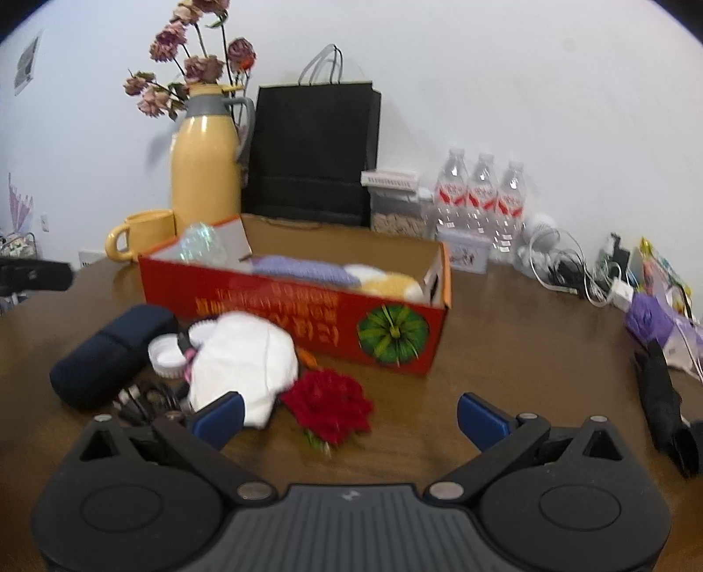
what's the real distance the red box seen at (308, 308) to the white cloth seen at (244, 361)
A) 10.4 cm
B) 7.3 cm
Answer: B) 7.3 cm
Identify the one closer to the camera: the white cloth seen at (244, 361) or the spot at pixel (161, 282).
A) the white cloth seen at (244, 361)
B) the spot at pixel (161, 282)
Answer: A) the white cloth seen at (244, 361)
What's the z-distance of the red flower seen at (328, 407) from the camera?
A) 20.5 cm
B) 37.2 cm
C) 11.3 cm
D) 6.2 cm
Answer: A) 20.5 cm
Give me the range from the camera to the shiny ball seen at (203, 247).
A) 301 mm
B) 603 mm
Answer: A) 301 mm
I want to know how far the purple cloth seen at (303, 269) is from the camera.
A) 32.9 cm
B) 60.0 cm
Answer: A) 32.9 cm
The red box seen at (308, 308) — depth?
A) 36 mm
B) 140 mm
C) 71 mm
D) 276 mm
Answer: D) 276 mm
